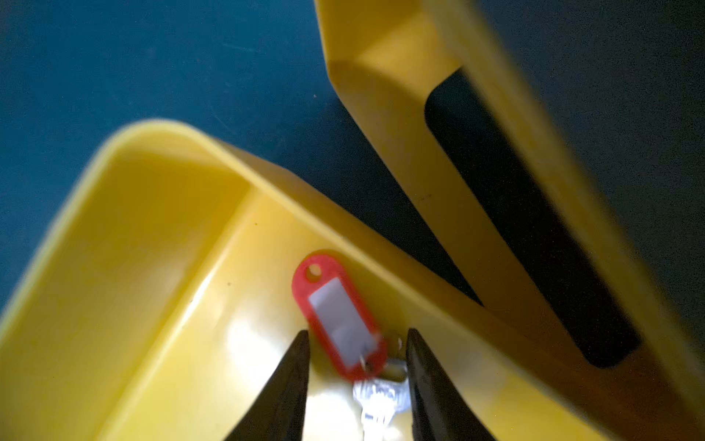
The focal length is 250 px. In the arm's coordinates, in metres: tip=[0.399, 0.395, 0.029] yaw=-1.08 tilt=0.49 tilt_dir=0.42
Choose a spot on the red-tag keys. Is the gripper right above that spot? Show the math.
Red-tag keys: at (340, 316)
Spot straight below the gripper: (353, 349)
Offset right in the image: about -0.005 m
Offset up in the image: about 0.012 m
Image right, in the arm's axes = (cos(yaw), sin(yaw)) = (cos(-1.08), sin(-1.08)) = (0.471, -0.882)
Image up, in the arm's axes = (-sin(yaw), cos(yaw)) = (0.882, 0.471)
Move = offset right * image right + offset up * image up = -0.005 * (0.471, -0.882) + 0.012 * (0.882, 0.471) = (0.008, 0.010) m
Target = tip + move = (0.399, 0.395) + (0.008, 0.010) = (0.407, 0.405) m
Distance to move = sqrt(0.008^2 + 0.010^2) = 0.013 m
Lined up (within 0.02 m)? 0.013 < 0.02, so yes
